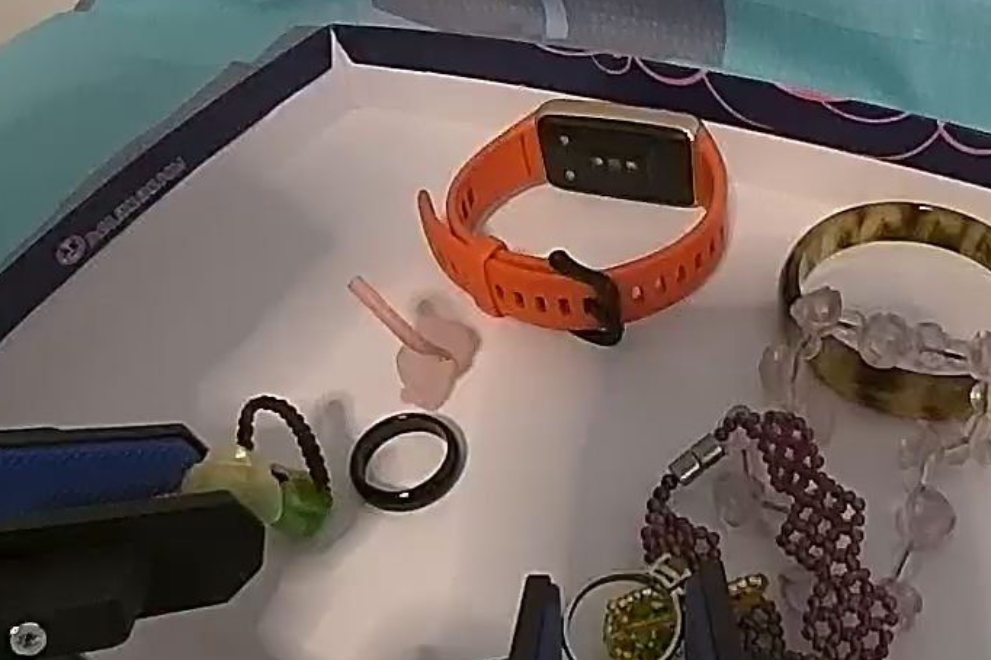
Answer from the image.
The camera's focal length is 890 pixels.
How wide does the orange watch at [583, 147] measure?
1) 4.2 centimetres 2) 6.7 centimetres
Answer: 2
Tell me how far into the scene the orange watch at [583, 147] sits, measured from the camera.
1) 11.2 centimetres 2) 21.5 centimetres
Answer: 2
